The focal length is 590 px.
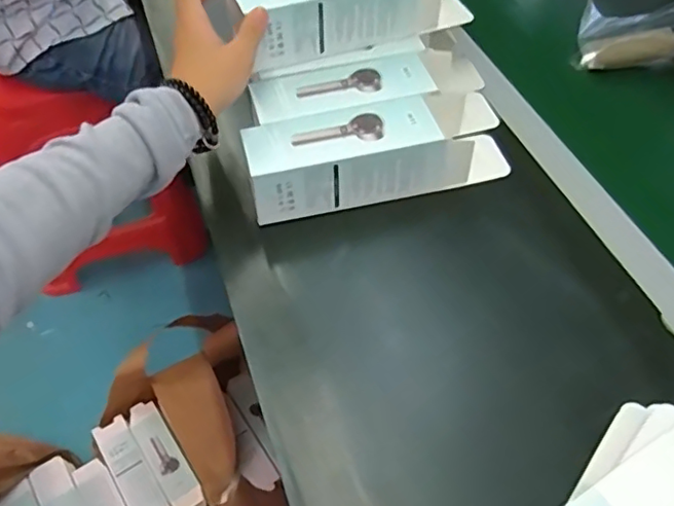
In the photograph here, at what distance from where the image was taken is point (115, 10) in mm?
986

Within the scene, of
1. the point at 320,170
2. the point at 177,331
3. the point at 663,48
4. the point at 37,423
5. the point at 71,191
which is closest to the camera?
the point at 71,191

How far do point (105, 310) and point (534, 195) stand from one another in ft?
3.548

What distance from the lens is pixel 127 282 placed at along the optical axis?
1.336 metres

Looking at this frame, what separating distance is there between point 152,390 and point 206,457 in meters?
0.163

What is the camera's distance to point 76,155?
379 mm

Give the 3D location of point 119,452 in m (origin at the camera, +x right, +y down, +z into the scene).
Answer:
(-0.390, 0.356, 1.055)

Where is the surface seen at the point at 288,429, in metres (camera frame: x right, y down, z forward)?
(-0.033, 0.119, 0.397)

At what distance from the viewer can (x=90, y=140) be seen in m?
0.393

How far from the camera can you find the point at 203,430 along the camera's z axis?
1060 mm

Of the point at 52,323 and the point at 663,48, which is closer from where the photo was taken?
the point at 663,48

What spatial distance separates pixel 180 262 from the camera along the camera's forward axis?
4.404 feet

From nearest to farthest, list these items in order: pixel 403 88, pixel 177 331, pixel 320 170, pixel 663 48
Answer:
pixel 320 170 < pixel 403 88 < pixel 663 48 < pixel 177 331

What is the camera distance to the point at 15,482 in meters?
1.011

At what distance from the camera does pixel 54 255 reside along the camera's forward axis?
0.378 metres

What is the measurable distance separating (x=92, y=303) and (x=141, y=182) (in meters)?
1.008

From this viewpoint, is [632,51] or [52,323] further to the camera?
[52,323]

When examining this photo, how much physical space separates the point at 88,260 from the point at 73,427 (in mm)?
368

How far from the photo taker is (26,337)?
1.274 metres

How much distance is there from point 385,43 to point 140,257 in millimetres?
931

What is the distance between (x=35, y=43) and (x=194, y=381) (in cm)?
63.4

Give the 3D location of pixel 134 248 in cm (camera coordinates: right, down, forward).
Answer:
(-45.6, -1.0, 132.1)

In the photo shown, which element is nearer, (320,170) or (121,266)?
(320,170)
